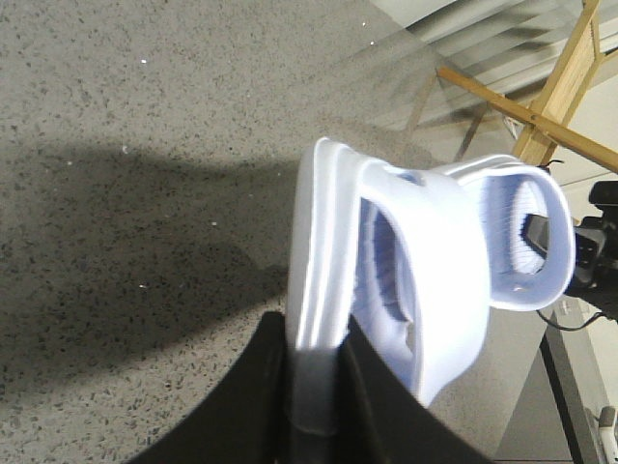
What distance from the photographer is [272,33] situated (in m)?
0.42

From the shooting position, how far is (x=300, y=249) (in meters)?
0.12

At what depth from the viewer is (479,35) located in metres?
0.94

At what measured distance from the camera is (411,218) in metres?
0.14

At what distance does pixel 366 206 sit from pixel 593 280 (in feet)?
1.04

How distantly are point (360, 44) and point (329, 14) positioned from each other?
73 mm

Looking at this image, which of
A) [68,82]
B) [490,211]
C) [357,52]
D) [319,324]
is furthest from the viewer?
[357,52]

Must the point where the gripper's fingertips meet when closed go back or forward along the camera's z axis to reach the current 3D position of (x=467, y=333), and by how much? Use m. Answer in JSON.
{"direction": "forward", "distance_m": 0.035}

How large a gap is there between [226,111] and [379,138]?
11.05 inches

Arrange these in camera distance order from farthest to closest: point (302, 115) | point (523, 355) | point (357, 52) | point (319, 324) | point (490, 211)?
point (523, 355) > point (357, 52) > point (302, 115) > point (490, 211) > point (319, 324)

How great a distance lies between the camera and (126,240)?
0.806 feet

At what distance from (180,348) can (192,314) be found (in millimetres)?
20

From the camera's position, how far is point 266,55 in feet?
1.33

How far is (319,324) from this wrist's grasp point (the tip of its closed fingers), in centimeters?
1.7

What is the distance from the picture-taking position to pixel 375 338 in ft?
0.61

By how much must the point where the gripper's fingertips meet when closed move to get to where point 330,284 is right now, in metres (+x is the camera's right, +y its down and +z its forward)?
(0.005, -0.017, -0.008)

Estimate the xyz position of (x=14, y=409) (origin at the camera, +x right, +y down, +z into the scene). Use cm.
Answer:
(-11.4, 7.6, 18.5)

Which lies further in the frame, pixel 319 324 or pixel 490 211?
pixel 490 211

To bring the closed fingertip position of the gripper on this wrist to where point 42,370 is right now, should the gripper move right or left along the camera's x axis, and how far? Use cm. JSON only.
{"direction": "left", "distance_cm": 10.9}

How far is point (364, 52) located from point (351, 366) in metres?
0.57

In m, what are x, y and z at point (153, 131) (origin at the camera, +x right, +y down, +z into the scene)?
(-0.091, -0.047, 0.279)

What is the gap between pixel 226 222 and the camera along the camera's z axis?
1.021 ft

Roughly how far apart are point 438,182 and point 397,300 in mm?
54

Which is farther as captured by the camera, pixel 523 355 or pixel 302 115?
pixel 523 355

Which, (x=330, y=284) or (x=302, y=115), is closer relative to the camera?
(x=330, y=284)

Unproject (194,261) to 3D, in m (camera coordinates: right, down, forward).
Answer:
(-0.067, 0.029, 0.280)

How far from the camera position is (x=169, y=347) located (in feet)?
0.82
